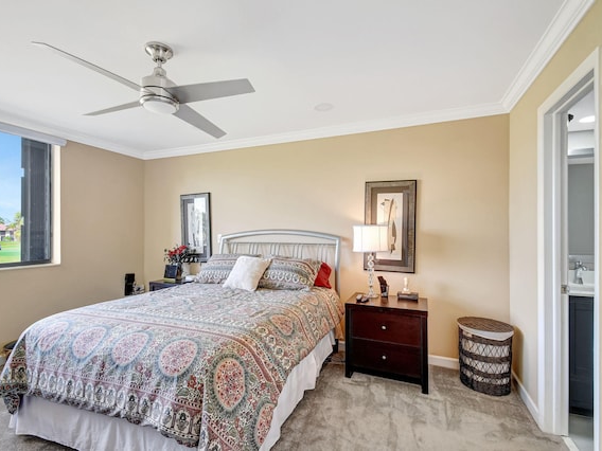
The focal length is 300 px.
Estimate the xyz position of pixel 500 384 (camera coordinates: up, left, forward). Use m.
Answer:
(-1.33, -1.66, 2.59)

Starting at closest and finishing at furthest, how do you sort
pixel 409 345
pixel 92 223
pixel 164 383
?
pixel 164 383
pixel 409 345
pixel 92 223

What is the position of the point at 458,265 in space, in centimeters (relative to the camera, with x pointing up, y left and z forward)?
(-40, -160, 315)

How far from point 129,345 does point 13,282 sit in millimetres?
2638

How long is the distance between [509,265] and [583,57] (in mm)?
1873

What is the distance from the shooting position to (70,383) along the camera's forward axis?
171 cm

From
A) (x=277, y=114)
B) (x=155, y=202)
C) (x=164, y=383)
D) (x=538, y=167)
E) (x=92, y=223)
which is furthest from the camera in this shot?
(x=155, y=202)

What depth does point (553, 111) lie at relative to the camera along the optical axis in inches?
83.2

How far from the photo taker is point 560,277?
2.11 metres

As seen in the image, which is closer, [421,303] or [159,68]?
[159,68]

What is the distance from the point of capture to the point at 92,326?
187cm

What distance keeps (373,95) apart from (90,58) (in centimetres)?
226

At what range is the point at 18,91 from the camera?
100 inches

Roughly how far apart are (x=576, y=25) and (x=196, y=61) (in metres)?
2.30

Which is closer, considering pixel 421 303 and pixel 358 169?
pixel 421 303

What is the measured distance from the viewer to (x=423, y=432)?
2.13 meters

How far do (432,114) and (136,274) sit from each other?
15.0 feet

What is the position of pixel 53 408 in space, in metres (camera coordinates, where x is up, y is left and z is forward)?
(-1.15, 1.56, 1.84)

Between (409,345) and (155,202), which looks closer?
(409,345)

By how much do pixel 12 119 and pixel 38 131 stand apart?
0.27 m

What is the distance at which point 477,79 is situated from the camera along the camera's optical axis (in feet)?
8.30

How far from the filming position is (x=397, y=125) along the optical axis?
335 cm

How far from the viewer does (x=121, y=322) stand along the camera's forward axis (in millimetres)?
1936
